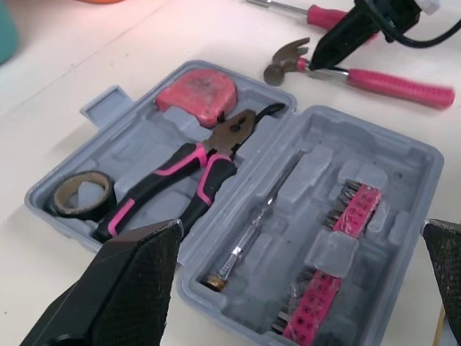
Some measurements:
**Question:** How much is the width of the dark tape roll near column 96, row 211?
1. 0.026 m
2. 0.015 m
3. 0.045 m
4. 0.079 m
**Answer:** 3

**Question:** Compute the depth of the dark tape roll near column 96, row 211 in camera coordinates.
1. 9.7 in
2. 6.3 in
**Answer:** 1

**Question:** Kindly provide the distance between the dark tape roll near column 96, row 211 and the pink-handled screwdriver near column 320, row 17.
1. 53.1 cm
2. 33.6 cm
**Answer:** 2

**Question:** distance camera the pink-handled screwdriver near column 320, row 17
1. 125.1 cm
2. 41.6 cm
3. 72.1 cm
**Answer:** 2

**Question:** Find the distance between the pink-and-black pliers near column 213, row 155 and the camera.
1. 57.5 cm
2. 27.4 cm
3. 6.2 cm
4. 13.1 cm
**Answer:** 2

